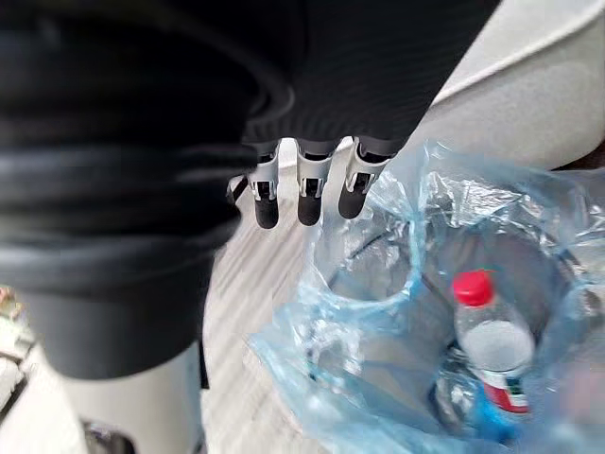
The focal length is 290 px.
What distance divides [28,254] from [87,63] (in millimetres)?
31

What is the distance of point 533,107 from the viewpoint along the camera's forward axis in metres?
0.217

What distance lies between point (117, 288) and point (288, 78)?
0.186 feet

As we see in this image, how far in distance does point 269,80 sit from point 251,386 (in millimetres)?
630

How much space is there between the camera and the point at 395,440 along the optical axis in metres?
0.209

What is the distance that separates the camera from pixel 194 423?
0.066 m

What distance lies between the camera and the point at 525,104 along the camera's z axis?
216 millimetres

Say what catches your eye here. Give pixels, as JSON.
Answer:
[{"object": "red label", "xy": [507, 396]}]

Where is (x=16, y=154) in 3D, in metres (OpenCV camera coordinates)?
(-0.041, -0.013, 0.041)

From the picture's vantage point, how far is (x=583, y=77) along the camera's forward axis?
19.9cm

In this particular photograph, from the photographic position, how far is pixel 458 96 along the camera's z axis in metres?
0.222

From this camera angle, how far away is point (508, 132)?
0.234m

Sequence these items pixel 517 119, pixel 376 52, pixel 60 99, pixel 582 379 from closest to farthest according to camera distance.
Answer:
1. pixel 60 99
2. pixel 376 52
3. pixel 582 379
4. pixel 517 119

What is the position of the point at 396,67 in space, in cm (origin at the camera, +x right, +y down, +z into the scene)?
(2.3, -4.0, 6.5)

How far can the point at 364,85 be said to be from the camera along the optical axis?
0.237ft

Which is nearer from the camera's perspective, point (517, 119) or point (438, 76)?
point (438, 76)

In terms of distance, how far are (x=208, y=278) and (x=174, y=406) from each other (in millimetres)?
27

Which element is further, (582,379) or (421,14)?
(582,379)
